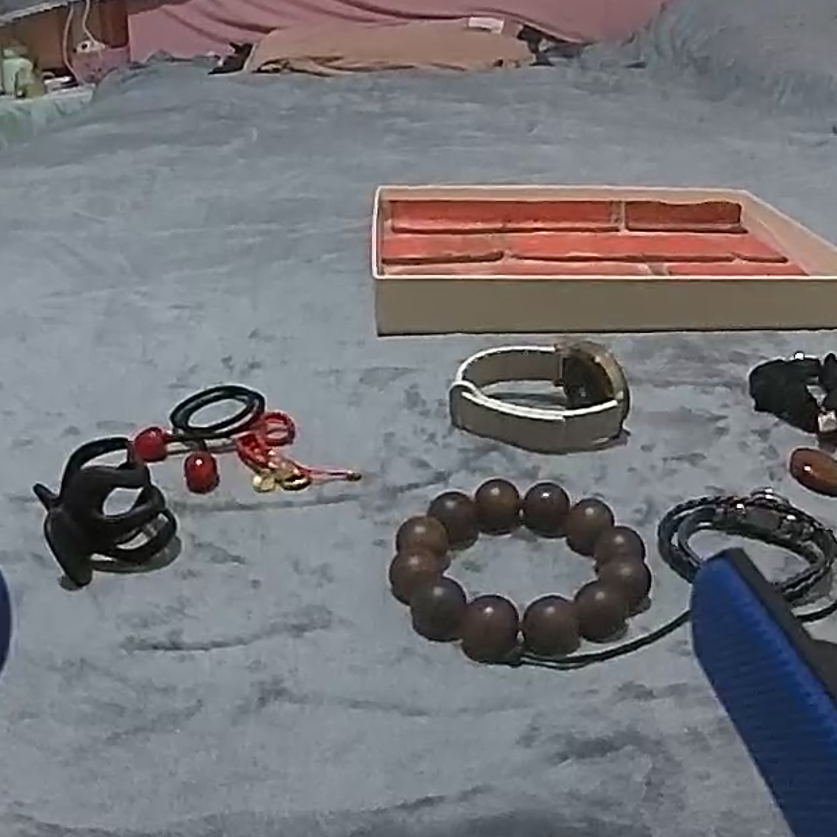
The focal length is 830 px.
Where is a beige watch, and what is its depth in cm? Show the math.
Pixel: (586, 374)
Opposite edges: (450, 404), (628, 392)
Size in pixels = √((628 - 450)² + (404 - 392)²) = 178 px
True size ≈ 8.2 cm
Distance from the camera = focal length · true size / size in pixels = 830 · 8.2 / 178 = 38.2 cm
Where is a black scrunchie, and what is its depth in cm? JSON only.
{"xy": [818, 398], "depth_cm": 38.9}
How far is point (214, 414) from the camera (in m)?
0.415
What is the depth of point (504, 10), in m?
2.040
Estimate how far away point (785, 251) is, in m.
0.595
